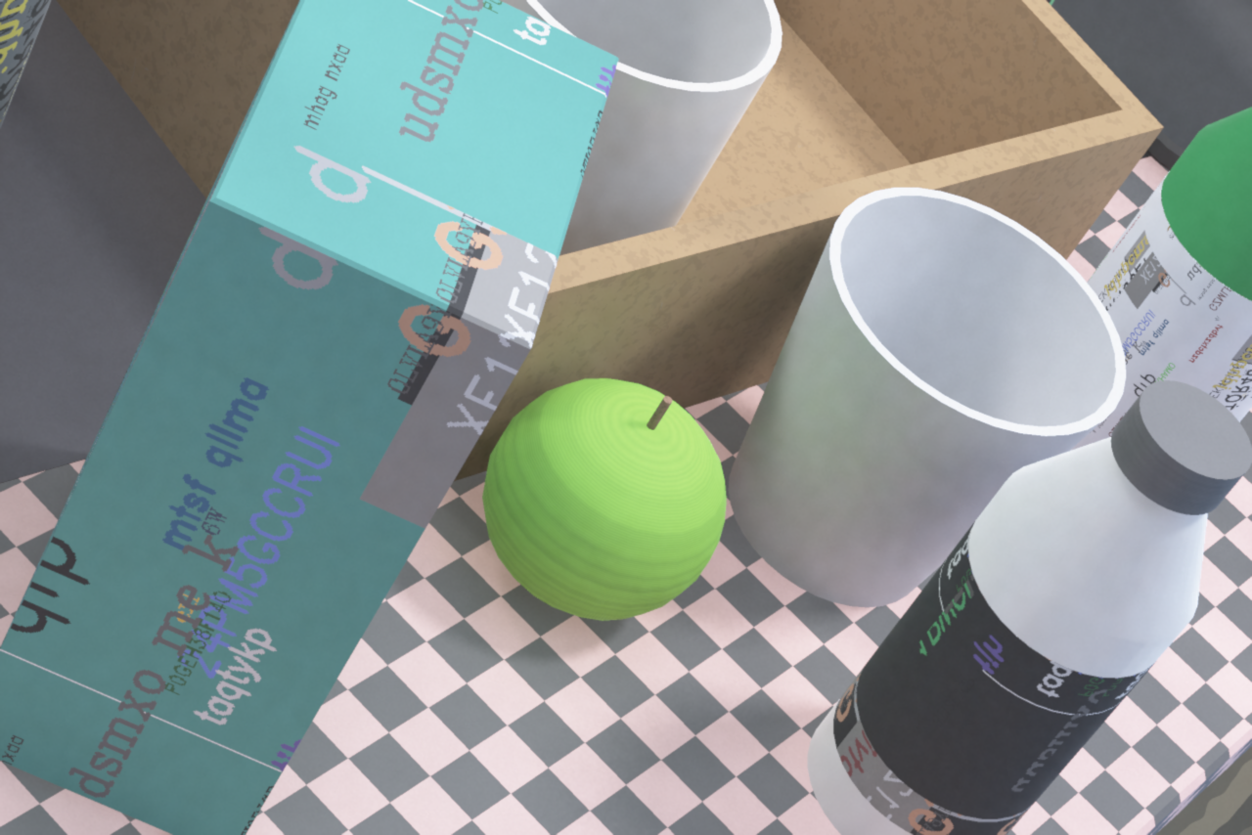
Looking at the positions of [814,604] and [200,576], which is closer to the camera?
[200,576]

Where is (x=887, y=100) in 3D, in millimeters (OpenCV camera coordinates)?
(84, -102, 1008)

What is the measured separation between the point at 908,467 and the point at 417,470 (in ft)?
0.709

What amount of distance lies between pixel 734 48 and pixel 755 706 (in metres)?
0.181

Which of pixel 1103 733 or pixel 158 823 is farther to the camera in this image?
pixel 1103 733

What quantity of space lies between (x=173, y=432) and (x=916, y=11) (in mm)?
426

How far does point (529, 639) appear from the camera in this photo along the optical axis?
799 millimetres

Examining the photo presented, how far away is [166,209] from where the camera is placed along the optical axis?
33.42 inches

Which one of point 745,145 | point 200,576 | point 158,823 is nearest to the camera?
point 200,576

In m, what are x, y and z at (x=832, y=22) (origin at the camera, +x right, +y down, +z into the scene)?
(0.067, -0.128, 1.018)

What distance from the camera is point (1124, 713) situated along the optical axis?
877 mm

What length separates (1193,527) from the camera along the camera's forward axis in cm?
73.1

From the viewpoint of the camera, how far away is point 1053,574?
0.732 m

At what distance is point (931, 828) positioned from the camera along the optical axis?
30.91 inches

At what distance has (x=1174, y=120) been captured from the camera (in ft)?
3.540

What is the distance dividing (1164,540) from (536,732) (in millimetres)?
163

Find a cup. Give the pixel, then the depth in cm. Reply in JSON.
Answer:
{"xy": [882, 441], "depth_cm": 80.6}

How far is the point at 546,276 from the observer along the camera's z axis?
2.018ft
